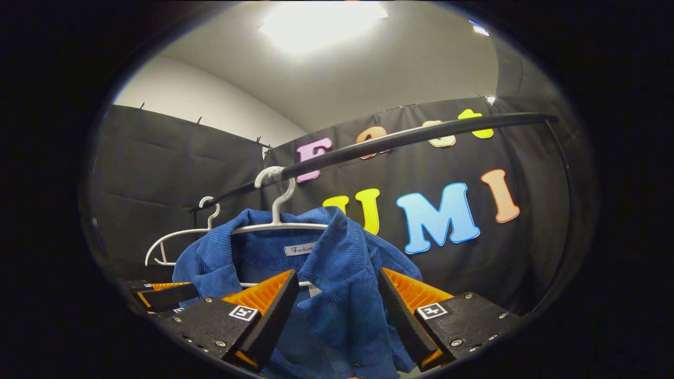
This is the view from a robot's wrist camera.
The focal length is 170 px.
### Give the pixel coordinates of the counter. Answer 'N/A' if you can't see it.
N/A

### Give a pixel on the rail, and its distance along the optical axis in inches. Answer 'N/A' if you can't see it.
(x=400, y=138), 6 inches

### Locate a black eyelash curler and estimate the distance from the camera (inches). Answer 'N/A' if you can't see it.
N/A

